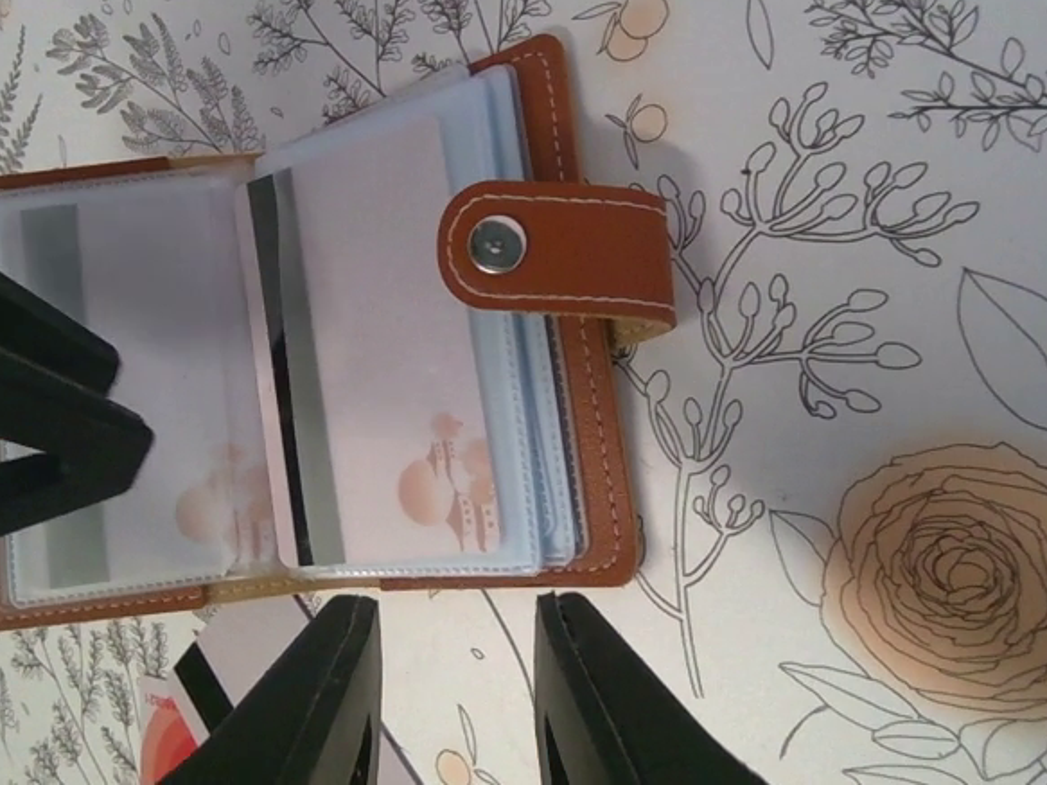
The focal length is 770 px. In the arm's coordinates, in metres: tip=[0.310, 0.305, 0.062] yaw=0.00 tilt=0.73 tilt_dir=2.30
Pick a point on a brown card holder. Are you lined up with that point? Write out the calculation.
Brown card holder: pixel (589, 277)
Where the gripper would land, going straight down: (614, 569)
Offset right in the picture ≈ 0.003 m
Offset up in the picture ≈ 0.050 m
Picture right, in the arm's axes = (cos(yaw), sin(yaw)) = (cos(0.00), sin(0.00)) = (1.000, 0.000)
Picture up, in the arm's axes = (-sin(yaw), cos(yaw)) = (0.000, 1.000)
Move = offset right * picture right + offset up * picture up = 0.003 * (1.000, 0.000) + 0.050 * (0.000, 1.000) = (0.003, 0.050) m
New position = tip + move = (0.310, 0.305) + (0.003, 0.050) = (0.313, 0.355) m
Length of the move = sqrt(0.003^2 + 0.050^2) = 0.050 m
Lined up (within 0.02 m)? 0.050 >= 0.02, so no
